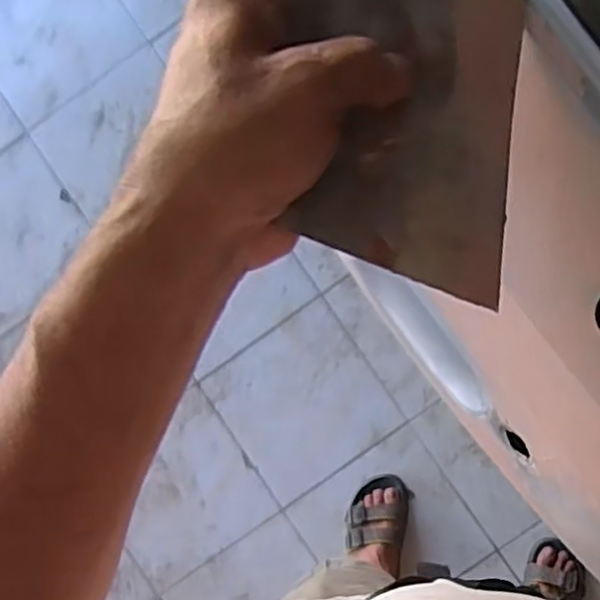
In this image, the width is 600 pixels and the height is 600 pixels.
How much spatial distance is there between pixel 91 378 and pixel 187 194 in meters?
0.075

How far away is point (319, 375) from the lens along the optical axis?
1441 millimetres

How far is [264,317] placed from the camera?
1.469m

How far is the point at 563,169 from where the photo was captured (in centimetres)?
35.3

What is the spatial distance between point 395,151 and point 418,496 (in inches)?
44.09

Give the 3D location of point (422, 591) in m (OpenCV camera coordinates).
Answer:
(0.074, 0.178, 0.423)

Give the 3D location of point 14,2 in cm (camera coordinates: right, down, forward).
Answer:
(-52.5, -54.4, 174.7)

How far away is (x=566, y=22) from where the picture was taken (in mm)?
347

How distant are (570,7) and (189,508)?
1.262m

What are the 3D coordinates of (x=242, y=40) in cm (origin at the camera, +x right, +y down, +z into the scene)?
(-1.6, -8.7, 29.6)

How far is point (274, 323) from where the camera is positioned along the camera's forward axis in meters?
1.470

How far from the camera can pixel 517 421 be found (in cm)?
47.3

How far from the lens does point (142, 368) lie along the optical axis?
298 millimetres

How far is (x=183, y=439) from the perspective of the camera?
1477 mm

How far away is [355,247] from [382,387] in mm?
1111

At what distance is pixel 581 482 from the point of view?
440mm
